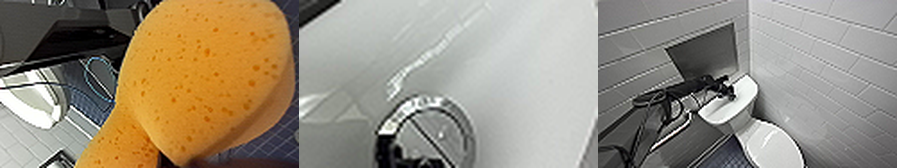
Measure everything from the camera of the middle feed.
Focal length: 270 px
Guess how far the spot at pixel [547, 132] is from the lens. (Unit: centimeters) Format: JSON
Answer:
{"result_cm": 20.5}
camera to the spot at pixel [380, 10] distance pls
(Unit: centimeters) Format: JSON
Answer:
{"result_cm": 15.3}
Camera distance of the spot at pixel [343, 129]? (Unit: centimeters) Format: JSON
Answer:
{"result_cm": 13.6}
